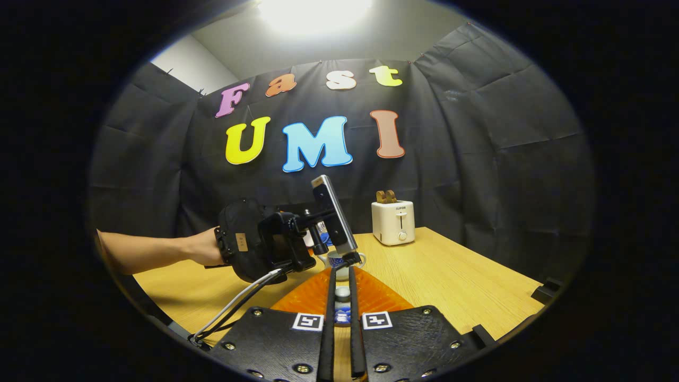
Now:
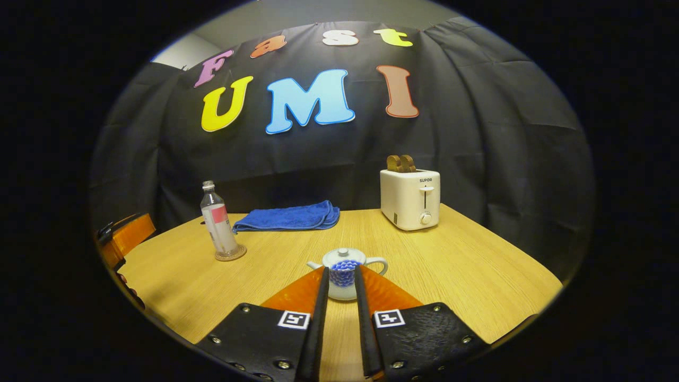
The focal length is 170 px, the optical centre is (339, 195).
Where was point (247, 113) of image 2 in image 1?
[267, 151]
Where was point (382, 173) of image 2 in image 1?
[372, 205]
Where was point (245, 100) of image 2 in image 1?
[264, 140]
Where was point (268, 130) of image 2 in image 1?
[285, 169]
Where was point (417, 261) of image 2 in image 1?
[391, 263]
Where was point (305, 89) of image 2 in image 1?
[314, 134]
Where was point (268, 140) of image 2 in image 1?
[285, 177]
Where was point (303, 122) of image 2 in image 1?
[312, 164]
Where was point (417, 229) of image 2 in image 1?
[397, 244]
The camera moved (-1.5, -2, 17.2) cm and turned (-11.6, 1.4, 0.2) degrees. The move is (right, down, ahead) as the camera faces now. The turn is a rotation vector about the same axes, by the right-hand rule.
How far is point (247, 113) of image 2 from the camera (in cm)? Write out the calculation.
Same point in image 1: (267, 151)
Lens distortion: too large to triangulate
Estimated depth ≈ 56.8 cm
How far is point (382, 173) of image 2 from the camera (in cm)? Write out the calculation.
Same point in image 1: (372, 205)
Lens distortion: small
With the camera's turn undone = (372, 205) rotated by (11.6, -1.4, -0.2) degrees = (368, 170)
Parallax in x = 368 − 382 = -14 px
Pixels from centre = 368 − 339 = 29 px
Depth = (focal length × move right − pixels from centre × move ahead) / parallax = (170 × (-1.5) − 29 × 17.2) / (-14) = (-255 − 498.8) / (-14) = -753.8 / (-14) = 53.8 cm
